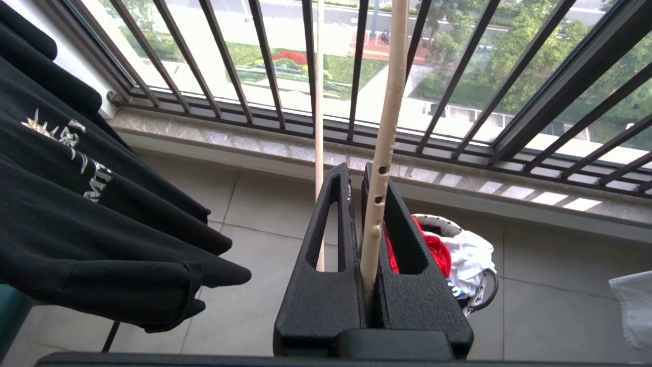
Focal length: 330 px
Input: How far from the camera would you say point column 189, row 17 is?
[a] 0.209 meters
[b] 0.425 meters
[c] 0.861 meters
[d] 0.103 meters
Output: [c] 0.861 meters
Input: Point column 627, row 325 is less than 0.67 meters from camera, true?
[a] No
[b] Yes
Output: [a] No
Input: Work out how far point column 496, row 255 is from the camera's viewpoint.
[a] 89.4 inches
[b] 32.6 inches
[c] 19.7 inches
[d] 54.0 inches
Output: [d] 54.0 inches
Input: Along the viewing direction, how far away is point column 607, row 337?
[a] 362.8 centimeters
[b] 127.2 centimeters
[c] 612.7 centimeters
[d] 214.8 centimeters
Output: [b] 127.2 centimeters
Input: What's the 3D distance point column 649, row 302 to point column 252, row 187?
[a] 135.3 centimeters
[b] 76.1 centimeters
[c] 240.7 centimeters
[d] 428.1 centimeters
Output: [a] 135.3 centimeters
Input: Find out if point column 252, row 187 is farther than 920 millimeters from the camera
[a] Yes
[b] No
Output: [a] Yes
